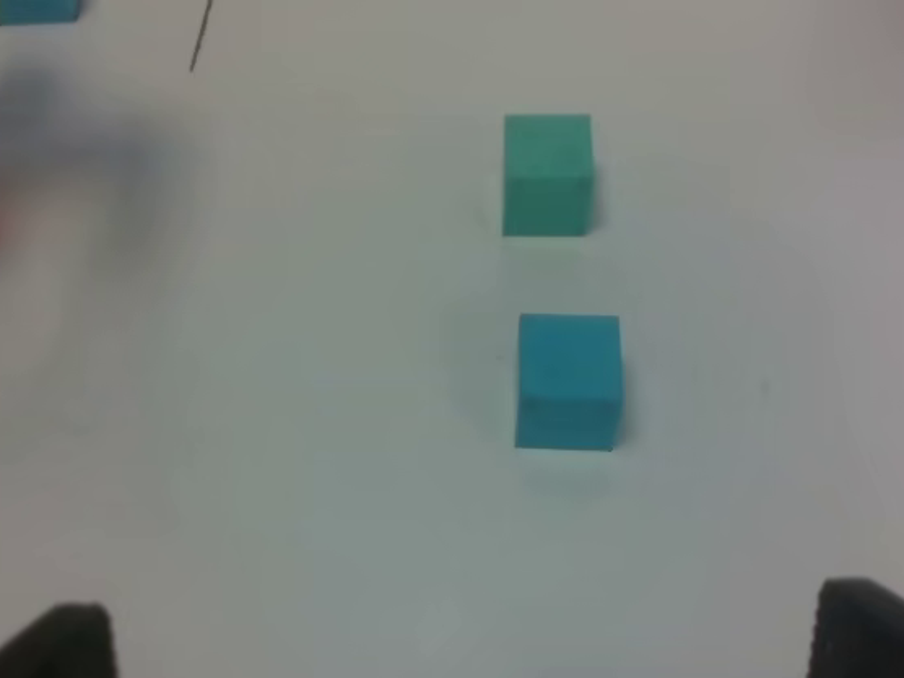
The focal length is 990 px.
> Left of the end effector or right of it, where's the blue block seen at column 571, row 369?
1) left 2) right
2
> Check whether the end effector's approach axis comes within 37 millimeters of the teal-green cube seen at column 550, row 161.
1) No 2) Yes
1
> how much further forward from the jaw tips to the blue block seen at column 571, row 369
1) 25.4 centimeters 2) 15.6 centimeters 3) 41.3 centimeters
1
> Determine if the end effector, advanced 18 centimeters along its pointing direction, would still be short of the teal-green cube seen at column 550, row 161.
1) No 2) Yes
2
